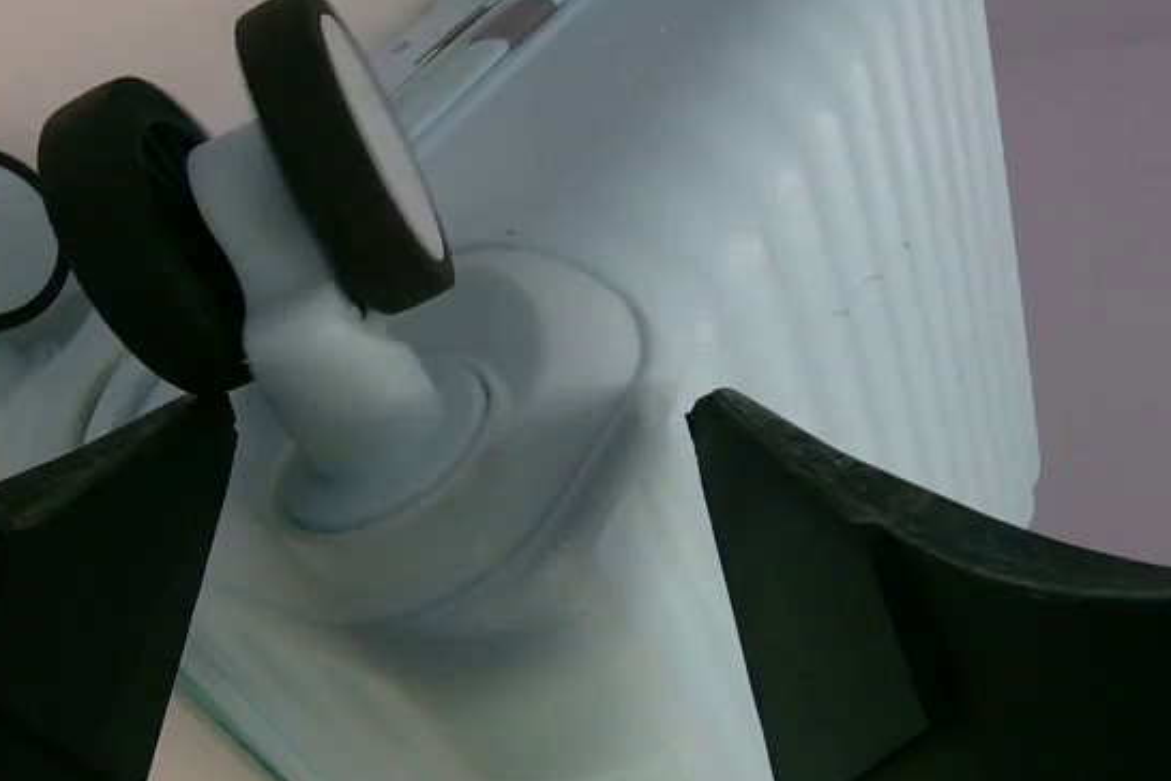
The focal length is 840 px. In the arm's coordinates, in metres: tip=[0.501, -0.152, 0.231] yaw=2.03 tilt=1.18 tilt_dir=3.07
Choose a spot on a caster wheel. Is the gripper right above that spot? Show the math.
Caster wheel: at (339, 151)
Going straight down, the gripper lands at: (462, 396)
Gap right in the picture ≈ -0.043 m
Gap up in the picture ≈ 0.035 m
Picture right, in the arm's axes = (cos(yaw), sin(yaw)) = (cos(2.03), sin(2.03)) = (-0.443, 0.896)
Picture up, in the arm's axes = (-sin(yaw), cos(yaw)) = (-0.896, -0.443)
Move = gap right × picture right + gap up × picture up = -0.043 × (-0.443, 0.896) + 0.035 × (-0.896, -0.443) = (-0.012, -0.054) m
Goal = tip + move = (0.501, -0.152) + (-0.012, -0.054) = (0.489, -0.206) m
Distance to move = √((-0.012)² + (-0.054)²) = 0.055 m
Lined up (within 0.02 m)? 0.055 ≥ 0.02, so no
